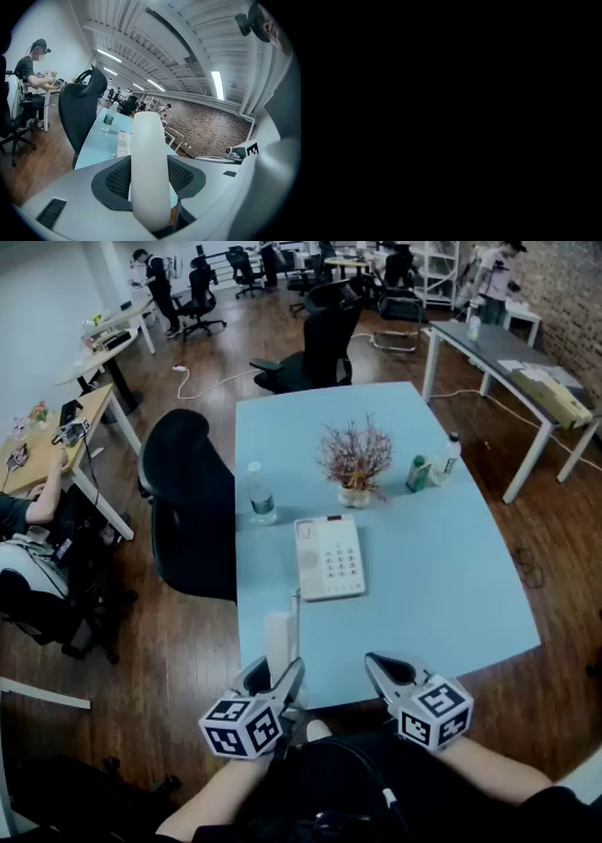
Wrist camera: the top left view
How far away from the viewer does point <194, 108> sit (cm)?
342.4 centimeters.
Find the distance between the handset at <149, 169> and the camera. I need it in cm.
Roughly 7.9 centimeters from the viewpoint.
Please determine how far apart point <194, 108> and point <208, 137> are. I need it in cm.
Roughly 163.0 centimeters.
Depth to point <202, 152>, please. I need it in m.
2.551 meters or so.
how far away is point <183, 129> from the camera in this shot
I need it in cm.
Estimated at 346.1 centimeters.
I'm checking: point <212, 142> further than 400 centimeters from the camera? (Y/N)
N.
